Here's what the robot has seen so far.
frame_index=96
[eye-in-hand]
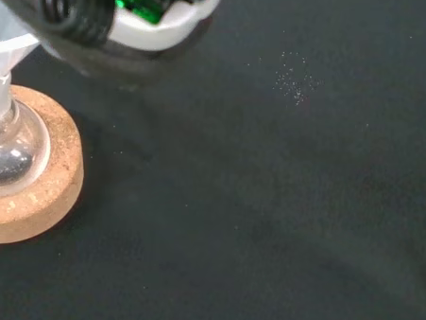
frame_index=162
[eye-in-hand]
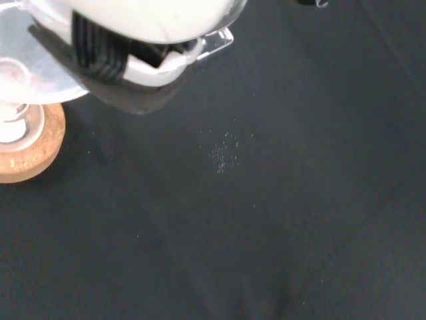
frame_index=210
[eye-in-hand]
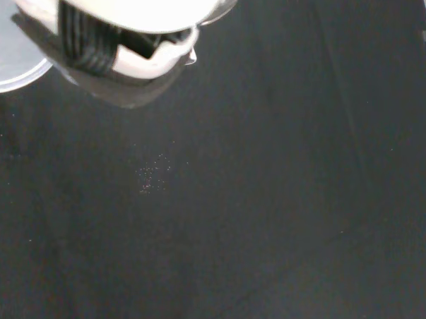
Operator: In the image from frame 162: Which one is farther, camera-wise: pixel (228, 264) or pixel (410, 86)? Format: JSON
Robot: {"estimate": "pixel (410, 86)"}
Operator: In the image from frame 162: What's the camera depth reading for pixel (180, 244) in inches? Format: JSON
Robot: {"estimate_in": 13.7}
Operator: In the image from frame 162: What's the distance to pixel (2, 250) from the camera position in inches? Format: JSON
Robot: {"estimate_in": 11.4}
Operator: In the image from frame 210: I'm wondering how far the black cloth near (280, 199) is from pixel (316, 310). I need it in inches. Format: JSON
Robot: {"estimate_in": 5.3}
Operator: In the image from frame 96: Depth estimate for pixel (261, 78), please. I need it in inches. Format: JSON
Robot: {"estimate_in": 14.8}
